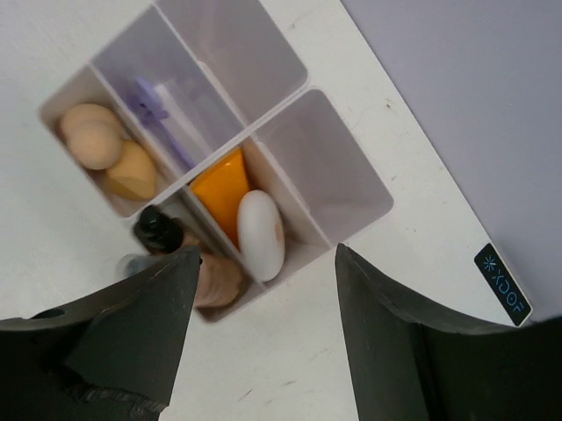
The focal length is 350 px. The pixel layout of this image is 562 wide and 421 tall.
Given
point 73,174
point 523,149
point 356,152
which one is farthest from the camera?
point 523,149

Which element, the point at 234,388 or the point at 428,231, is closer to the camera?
the point at 234,388

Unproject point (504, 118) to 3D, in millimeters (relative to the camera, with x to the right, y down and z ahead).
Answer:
(205, -89, 312)

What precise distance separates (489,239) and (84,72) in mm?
447

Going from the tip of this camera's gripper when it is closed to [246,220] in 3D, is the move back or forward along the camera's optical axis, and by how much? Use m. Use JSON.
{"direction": "forward", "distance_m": 0.063}

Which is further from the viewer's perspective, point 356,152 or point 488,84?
point 488,84

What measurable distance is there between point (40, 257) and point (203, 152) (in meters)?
0.161

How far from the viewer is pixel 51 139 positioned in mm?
285

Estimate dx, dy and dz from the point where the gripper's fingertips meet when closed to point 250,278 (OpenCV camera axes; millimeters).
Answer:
(-16, 30, 104)

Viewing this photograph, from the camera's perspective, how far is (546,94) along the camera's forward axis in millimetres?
271

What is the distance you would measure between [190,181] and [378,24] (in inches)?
10.71

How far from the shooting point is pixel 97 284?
0.291 m

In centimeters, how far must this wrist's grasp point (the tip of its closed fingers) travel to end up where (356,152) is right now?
10.5

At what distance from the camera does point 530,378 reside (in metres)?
0.039

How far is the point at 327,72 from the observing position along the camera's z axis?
363mm

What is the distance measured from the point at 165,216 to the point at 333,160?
12.2 centimetres

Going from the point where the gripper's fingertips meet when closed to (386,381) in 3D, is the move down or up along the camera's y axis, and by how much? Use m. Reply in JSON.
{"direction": "down", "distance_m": 0.022}

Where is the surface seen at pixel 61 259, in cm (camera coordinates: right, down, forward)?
(-18.2, 3.6, 28.3)

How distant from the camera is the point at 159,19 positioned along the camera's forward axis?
0.690 ft

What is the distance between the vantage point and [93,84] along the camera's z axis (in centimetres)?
23.1

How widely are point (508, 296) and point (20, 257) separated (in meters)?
0.520

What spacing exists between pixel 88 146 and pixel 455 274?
39.2 centimetres

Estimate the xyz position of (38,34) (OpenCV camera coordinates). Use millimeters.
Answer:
(-204, -152, 286)

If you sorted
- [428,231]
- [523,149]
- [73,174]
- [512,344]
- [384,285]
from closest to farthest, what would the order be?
[512,344] → [384,285] → [73,174] → [523,149] → [428,231]

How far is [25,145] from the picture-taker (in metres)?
0.279

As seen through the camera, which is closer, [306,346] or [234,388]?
[234,388]

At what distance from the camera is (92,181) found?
234 mm
